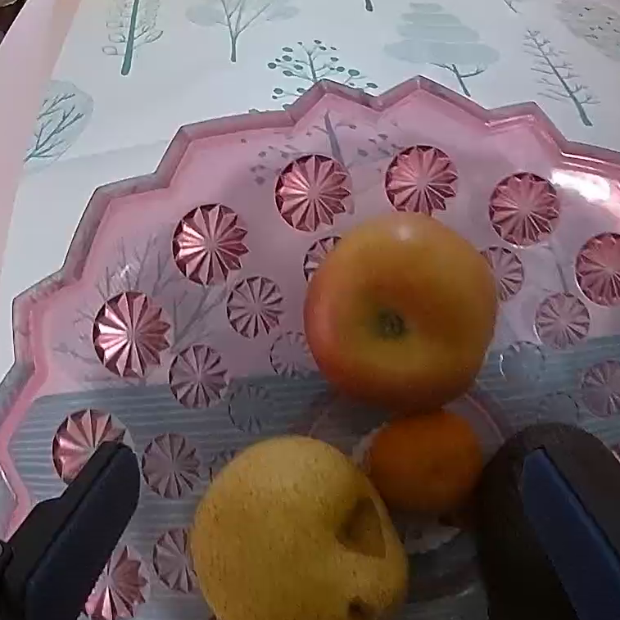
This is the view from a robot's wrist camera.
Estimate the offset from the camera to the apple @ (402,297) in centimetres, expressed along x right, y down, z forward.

(2.3, -0.4, 14.5)

